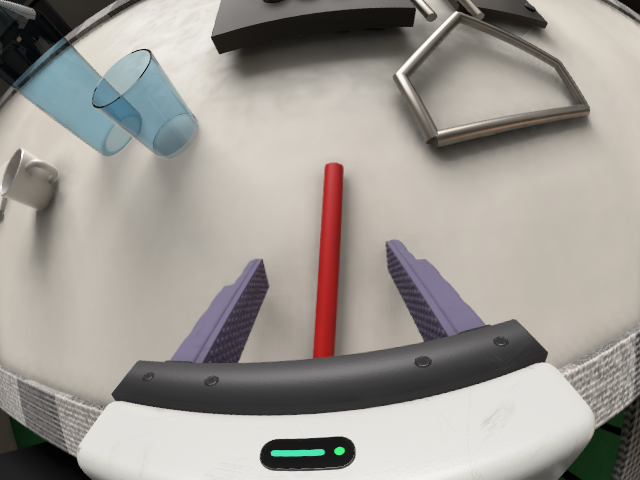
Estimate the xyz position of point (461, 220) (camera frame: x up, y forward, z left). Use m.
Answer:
(0.016, 0.217, -0.120)

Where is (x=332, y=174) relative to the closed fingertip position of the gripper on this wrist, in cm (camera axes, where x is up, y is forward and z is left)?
(7.1, 1.4, -0.6)

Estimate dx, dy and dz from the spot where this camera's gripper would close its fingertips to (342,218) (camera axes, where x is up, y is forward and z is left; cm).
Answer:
(3.6, 2.0, -1.4)

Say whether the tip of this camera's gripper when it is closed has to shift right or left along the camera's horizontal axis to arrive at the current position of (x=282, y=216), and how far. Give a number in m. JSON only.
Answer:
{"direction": "left", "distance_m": 0.036}

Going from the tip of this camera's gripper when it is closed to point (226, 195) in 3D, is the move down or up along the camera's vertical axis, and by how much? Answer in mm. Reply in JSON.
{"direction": "up", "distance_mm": 59}

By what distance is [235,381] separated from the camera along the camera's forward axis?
0.225 ft

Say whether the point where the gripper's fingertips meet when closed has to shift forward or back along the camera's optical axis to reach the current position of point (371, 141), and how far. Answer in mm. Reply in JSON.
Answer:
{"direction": "forward", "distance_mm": 35}

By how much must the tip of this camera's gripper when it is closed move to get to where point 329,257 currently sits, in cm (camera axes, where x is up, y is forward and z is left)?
(0.6, -0.2, -0.3)

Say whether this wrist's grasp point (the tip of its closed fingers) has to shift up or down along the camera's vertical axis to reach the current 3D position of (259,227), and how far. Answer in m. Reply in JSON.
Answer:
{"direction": "up", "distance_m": 0.029}

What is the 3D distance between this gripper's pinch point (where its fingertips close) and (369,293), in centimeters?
4.1

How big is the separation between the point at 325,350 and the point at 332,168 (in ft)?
0.460

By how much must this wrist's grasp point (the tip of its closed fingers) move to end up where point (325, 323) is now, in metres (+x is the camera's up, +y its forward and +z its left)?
(-0.041, -0.013, 0.000)

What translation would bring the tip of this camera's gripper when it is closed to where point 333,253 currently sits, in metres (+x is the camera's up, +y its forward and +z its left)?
(0.008, -0.001, -0.006)

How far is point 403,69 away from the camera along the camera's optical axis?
0.232 m

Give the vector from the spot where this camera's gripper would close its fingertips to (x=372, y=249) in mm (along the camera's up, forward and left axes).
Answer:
(11, 12, -37)

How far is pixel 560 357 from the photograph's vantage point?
6.94 inches

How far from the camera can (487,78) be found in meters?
0.251

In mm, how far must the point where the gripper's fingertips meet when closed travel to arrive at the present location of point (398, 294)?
61
